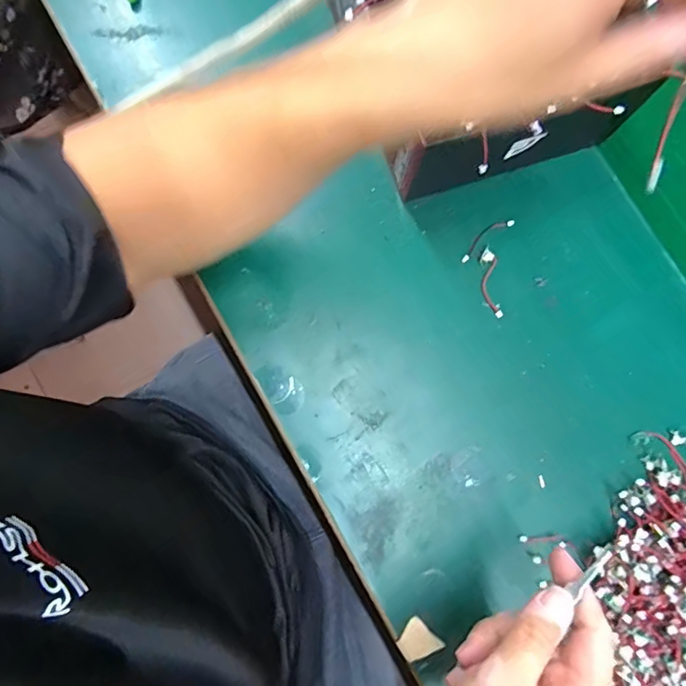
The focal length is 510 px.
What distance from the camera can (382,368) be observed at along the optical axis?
0.398 metres

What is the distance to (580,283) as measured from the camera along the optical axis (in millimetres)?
411

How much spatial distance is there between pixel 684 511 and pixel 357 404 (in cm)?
24.7

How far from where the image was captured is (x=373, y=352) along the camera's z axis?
1.312ft

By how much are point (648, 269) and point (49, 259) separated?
1.403 feet

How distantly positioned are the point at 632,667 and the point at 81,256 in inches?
17.10

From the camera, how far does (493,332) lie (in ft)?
1.321

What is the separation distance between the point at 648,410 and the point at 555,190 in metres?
0.191

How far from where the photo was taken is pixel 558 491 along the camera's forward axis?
383 mm

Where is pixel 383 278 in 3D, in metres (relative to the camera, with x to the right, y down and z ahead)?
(0.033, -0.052, 0.409)

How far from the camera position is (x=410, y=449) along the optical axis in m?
0.388

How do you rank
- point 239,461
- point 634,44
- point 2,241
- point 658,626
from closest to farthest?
point 634,44 < point 2,241 < point 658,626 < point 239,461

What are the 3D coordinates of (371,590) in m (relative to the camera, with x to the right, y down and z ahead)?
(0.021, 0.181, 0.370)

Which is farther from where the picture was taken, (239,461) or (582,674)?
(239,461)

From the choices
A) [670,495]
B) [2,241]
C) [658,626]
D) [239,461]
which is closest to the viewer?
[2,241]

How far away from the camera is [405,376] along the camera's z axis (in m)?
0.398

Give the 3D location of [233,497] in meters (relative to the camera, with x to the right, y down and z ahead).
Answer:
(-0.100, 0.141, 0.463)

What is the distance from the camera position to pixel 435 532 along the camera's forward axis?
0.379 meters

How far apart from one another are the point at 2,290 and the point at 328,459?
9.34 inches

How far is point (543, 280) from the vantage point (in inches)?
16.16

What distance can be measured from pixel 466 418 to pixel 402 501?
80 mm

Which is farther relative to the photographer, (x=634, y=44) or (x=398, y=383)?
(x=398, y=383)
